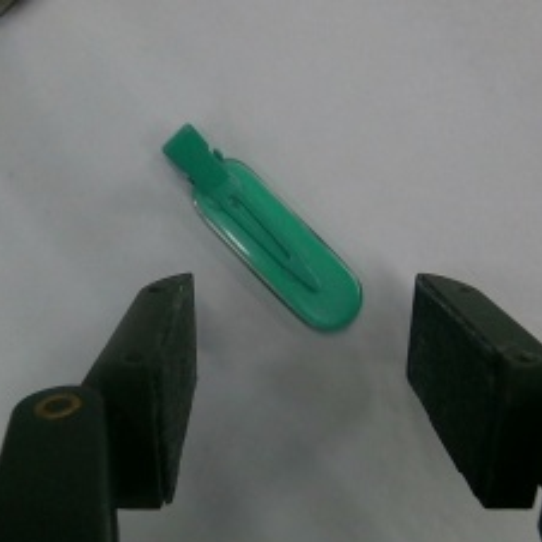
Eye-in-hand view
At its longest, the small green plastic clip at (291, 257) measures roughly 0.05 meters.
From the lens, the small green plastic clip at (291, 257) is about 0.11 meters away.
